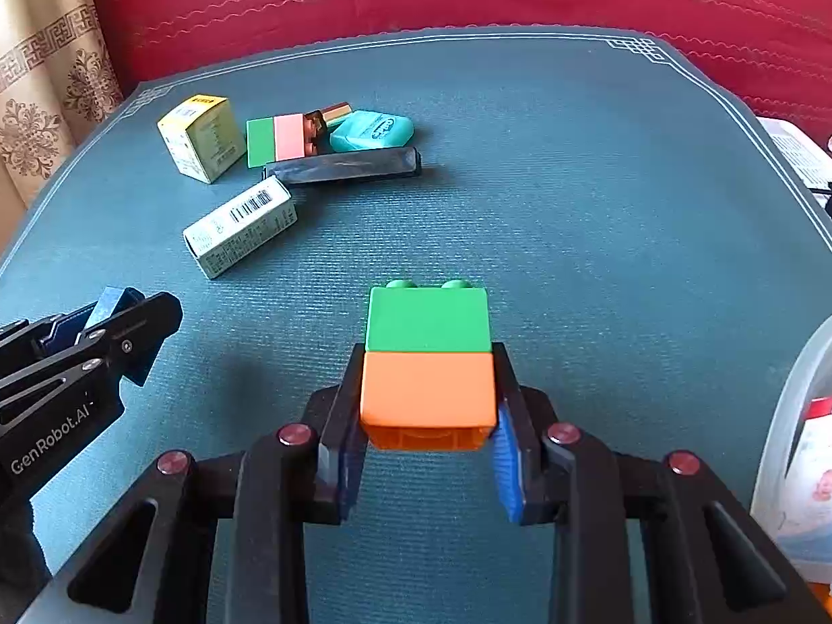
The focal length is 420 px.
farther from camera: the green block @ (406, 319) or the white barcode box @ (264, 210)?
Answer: Between the white barcode box @ (264, 210) and the green block @ (406, 319), the one that lies farther from the camera is the white barcode box.
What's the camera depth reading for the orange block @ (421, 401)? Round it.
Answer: In this image, the depth of the orange block @ (421, 401) is roughly 4in.
